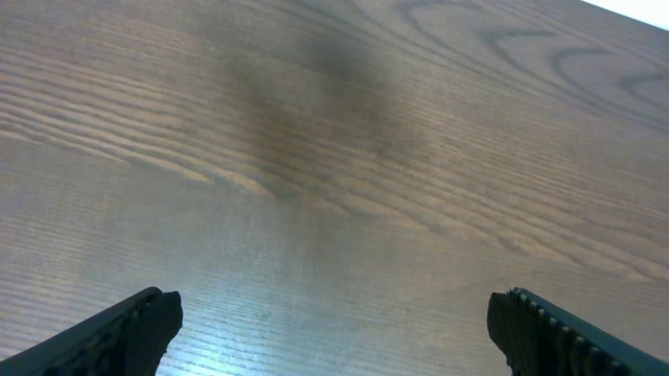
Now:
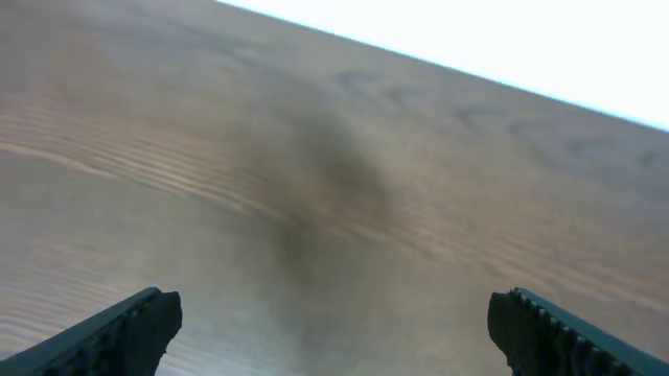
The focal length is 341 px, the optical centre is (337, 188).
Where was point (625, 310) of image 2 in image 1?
[653, 287]
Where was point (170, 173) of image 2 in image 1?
[106, 131]
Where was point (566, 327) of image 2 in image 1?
on the gripper
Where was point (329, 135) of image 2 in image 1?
[316, 71]
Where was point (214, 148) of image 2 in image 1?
[162, 94]
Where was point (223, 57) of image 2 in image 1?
out of view
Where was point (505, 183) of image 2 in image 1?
[536, 135]
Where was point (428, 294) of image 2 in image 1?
[432, 276]
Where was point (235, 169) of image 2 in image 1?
[192, 123]
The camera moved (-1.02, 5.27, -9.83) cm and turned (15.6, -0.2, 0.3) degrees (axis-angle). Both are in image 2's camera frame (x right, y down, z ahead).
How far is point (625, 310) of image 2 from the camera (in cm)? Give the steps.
Match in image 1: (653, 287)
Lens distortion: small
Corrected for the turn = (653, 287) rotated by (-15.6, 0.2, -0.3) degrees = (697, 398)
Shift in y = 398 − 310 = 88 px
Pixels from centre = 398 − 188 = 210 px
Depth = (focal length × move down − pixels from centre × move ahead) ÷ shift = (341 × 5.27 − 210 × (-9.83)) ÷ 88 = (1797.07 − (-2064.3)) ÷ 88 = 3861.37 ÷ 88 = 43.9 cm
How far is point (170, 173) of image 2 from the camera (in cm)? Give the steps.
Match in image 1: (106, 131)
Lens distortion: small
Corrected for the turn = (106, 131) rotated by (-15.6, 0.2, -0.3) degrees = (109, 226)
Shift in x = 109 − 170 = -61 px
Pixels from centre = 109 − 337 = -228 px
Depth = (focal length × move right − pixels from centre × move ahead) ÷ shift = (341 × (-1.02) − (-228) × (-9.83)) ÷ (-61) = (-347.82 − 2241.24) ÷ (-61) = -2589.06 ÷ (-61) = 42.4 cm
